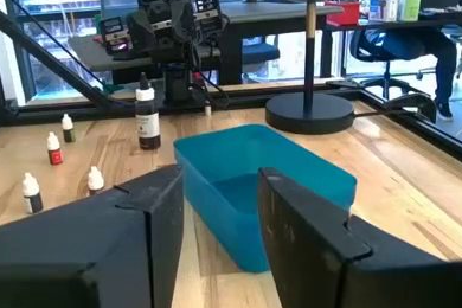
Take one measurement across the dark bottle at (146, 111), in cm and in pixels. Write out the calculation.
Real size ≈ 11.7 cm
Edge pixels: (142, 74), (151, 149)
Size in the image = √((151 - 142)² + (149 - 74)²) = 76 px
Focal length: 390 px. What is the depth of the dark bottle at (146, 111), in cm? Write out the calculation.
Depth = focal length × real size / size in the image = 390 × 11.7 / 76 = 60.0 cm
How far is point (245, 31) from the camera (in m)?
1.055
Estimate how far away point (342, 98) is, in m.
0.707
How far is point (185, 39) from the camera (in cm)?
56.9
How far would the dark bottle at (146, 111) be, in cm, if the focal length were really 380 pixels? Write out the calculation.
Depth = focal length × real size / size in the image = 380 × 11.7 / 76 = 58.5 cm
